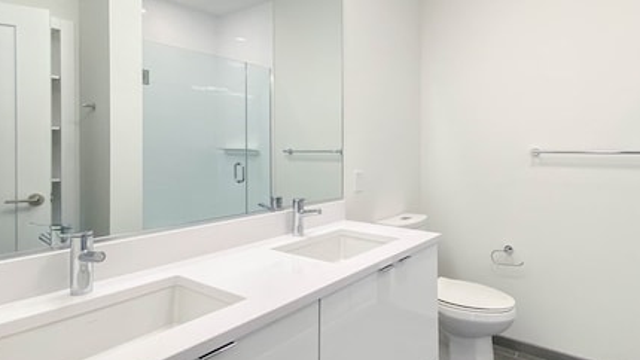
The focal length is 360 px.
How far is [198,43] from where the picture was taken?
144 cm

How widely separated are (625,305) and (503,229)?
2.33 ft

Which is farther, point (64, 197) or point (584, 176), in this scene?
point (584, 176)

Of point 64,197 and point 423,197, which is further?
point 423,197

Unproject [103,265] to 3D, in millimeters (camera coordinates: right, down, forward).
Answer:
(-604, 236, 1173)

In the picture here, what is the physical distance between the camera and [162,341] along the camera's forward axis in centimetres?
78

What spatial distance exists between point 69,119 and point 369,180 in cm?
142

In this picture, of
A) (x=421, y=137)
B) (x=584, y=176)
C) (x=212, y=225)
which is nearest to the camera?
(x=212, y=225)

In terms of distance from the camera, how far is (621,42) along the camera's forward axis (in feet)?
5.50

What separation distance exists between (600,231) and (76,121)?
2.38 metres

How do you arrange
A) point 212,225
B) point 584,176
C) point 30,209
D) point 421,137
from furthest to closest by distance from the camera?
point 421,137, point 584,176, point 212,225, point 30,209

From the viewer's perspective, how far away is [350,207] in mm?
2014

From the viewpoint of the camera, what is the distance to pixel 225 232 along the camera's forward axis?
1.47 metres

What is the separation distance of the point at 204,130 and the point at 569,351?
2.26 meters

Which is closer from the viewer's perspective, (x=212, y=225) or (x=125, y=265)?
(x=125, y=265)

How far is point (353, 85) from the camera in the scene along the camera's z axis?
1.98 metres

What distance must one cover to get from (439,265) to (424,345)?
1043mm

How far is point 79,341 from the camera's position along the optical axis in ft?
3.34

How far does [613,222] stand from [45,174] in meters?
2.44

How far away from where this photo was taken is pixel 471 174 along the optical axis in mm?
2305

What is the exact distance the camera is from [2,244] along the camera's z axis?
1.05 metres

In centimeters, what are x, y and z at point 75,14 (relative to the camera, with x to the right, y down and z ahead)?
(-67, -47, 109)

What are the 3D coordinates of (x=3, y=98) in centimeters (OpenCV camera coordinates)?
(-80, -22, 105)
